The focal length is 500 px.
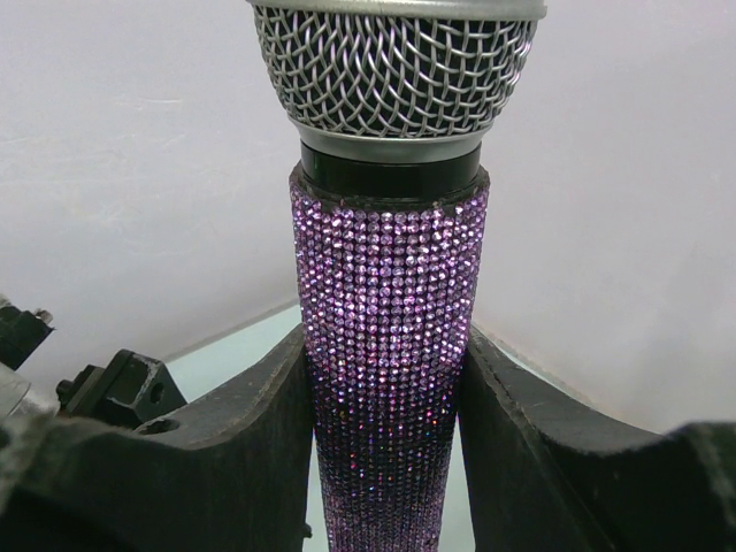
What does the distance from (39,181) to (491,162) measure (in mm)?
544

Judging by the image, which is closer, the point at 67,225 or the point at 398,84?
the point at 398,84

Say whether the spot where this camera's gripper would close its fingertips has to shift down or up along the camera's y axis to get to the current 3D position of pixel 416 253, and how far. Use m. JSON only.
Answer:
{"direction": "up", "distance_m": 0.022}

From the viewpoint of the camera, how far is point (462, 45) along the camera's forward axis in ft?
0.225

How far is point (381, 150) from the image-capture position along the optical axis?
3.05 inches

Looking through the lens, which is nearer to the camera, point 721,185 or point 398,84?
point 398,84

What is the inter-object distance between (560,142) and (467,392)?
0.552 meters

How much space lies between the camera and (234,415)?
0.080 metres

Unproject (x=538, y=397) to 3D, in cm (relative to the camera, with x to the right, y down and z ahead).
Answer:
(3.1, 2.2, 8.7)

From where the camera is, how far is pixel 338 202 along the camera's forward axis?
0.085 metres

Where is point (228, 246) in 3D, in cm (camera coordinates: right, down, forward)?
(-20.7, -4.4, 74.7)

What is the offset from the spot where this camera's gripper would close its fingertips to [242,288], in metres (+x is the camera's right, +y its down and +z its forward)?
(-0.207, 0.002, 0.654)

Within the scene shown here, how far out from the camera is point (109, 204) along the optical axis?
60.5 cm

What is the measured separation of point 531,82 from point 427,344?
58.1cm

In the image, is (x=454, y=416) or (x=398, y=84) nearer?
(x=398, y=84)

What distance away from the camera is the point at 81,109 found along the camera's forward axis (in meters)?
0.538

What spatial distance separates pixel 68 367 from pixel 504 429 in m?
0.732

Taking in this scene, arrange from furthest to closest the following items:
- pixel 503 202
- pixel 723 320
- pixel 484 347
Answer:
pixel 503 202 → pixel 723 320 → pixel 484 347

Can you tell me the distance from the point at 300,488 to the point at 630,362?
62.1 cm

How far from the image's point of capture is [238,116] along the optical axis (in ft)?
2.158

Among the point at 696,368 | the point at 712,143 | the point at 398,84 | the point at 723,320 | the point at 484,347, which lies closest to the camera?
the point at 398,84

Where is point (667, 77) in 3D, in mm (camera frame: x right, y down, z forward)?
(300, -198, 479)

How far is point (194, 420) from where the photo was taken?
7.7cm

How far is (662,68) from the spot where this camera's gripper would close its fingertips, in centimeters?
49.4

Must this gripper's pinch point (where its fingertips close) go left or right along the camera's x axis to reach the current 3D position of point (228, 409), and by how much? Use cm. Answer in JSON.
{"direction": "left", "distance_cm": 2.9}

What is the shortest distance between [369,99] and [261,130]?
658mm

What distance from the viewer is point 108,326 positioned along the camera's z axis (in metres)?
0.681
